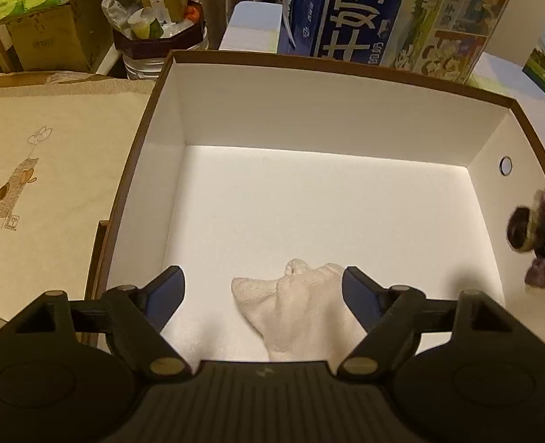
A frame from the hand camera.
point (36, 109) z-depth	710 millimeters
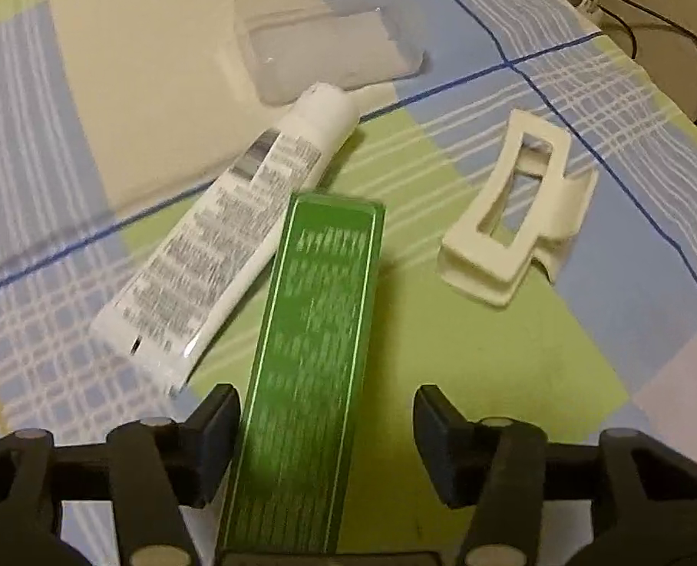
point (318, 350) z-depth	148 millimeters
